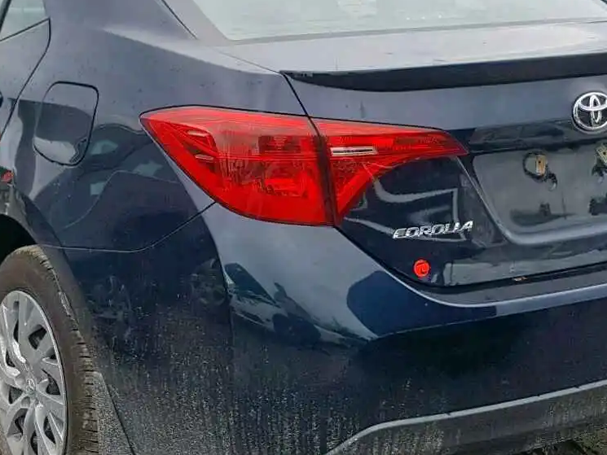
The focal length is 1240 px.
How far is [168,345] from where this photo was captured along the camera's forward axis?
264 cm

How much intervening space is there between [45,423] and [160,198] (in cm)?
84

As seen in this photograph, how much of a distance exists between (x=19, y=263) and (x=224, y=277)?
0.77 meters

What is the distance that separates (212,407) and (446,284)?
0.56 metres

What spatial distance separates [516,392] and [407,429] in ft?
0.83

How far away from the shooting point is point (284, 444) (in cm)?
258

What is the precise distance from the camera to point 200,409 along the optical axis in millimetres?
2631

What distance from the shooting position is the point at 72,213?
2.83m

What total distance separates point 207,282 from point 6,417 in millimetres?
1037

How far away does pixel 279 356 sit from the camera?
8.21 ft

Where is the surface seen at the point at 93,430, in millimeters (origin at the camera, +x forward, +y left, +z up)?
(2894, 490, -474)

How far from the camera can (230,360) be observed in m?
2.55

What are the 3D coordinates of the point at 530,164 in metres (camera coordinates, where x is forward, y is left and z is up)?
(2.63, -0.48, 0.13)

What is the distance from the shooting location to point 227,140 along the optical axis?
98.7 inches

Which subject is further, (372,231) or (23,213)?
(23,213)

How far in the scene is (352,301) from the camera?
2.47 m

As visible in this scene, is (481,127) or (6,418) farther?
(6,418)

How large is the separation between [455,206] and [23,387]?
1.29 meters

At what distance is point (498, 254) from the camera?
260cm

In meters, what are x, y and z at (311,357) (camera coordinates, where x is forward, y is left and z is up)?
(2.49, -0.02, -0.26)
